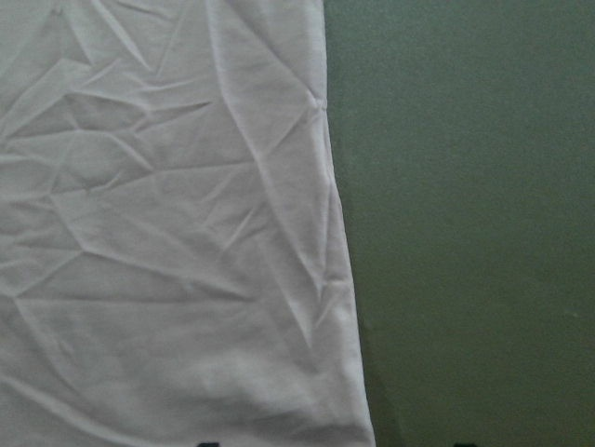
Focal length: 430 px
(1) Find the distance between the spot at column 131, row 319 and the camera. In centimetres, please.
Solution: 16.5 cm.
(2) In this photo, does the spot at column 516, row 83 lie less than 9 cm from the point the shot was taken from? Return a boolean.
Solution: False
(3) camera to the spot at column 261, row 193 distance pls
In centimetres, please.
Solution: 17.0 cm.
